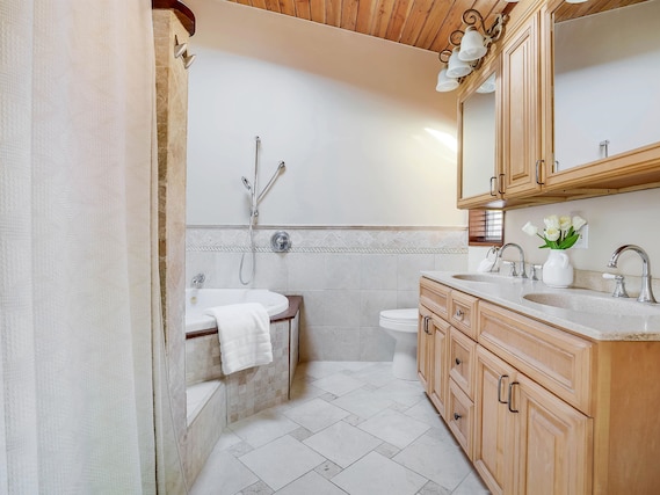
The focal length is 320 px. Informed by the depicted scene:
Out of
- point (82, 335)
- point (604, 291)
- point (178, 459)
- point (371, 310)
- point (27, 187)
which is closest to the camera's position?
point (27, 187)

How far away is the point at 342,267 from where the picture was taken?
278 cm

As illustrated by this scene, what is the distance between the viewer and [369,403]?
6.75ft

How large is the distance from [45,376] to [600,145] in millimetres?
1786

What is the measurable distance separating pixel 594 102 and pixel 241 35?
265 centimetres

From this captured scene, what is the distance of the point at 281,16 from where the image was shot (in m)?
2.75

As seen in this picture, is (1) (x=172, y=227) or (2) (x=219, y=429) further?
(2) (x=219, y=429)

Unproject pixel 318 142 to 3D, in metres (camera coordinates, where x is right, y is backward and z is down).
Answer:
(-0.10, -2.77, -0.91)

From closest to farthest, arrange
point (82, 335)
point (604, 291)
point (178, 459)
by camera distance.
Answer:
point (82, 335)
point (178, 459)
point (604, 291)

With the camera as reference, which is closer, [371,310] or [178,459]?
[178,459]

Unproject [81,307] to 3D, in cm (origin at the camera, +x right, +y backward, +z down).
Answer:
(-53, -68, 13)

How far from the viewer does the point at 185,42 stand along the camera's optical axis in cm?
120

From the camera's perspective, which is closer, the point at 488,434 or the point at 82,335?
the point at 82,335

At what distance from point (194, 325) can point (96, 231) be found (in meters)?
1.07

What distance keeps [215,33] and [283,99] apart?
808 millimetres

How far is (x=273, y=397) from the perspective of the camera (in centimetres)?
199

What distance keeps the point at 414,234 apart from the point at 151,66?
229 centimetres

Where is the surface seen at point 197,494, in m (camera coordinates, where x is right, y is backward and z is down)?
(-0.54, -1.31, 1.01)

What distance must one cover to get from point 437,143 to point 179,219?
233cm

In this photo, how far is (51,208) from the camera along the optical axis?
583 millimetres

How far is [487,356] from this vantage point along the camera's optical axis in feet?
4.22

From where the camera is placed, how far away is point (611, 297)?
4.32ft

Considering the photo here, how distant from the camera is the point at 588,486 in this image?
0.80 metres
